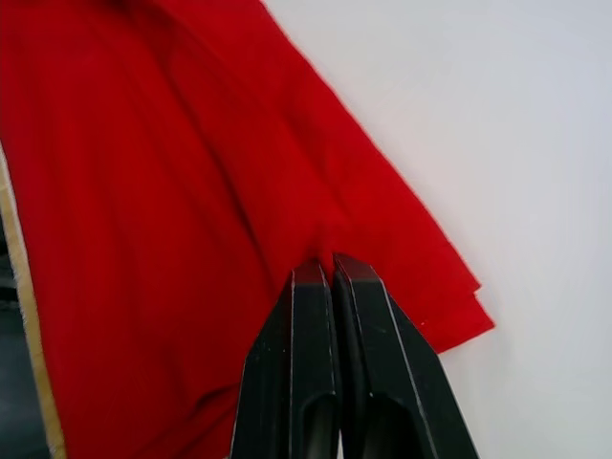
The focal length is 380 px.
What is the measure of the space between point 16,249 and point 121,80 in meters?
0.094

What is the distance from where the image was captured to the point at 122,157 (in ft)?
0.527

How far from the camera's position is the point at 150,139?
0.165 m

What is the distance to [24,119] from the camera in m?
0.164

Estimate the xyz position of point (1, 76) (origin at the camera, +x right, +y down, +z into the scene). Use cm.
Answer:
(-14.4, -7.1, 17.4)

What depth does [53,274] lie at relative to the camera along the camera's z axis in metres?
0.134

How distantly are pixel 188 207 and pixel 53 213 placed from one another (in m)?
0.054

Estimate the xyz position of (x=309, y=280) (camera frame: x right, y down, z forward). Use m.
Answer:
(0.001, 0.011, 0.076)

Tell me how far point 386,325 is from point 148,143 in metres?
0.140

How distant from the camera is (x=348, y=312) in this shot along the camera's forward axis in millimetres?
69

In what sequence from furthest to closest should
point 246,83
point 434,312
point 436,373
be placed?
1. point 246,83
2. point 434,312
3. point 436,373

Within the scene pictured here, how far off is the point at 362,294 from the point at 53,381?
0.111 metres

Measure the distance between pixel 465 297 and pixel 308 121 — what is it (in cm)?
9.0

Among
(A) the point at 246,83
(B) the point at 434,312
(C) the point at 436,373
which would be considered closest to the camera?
(C) the point at 436,373

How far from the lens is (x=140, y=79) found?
0.182 metres

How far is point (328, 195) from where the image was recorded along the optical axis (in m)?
0.129

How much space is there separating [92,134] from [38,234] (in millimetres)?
52

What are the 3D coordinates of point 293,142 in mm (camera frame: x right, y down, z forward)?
(-5, -33, 149)

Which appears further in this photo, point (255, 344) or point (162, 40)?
point (162, 40)

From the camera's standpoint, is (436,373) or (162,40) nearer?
(436,373)

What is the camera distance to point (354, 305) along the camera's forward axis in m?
0.068

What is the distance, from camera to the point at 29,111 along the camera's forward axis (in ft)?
0.545
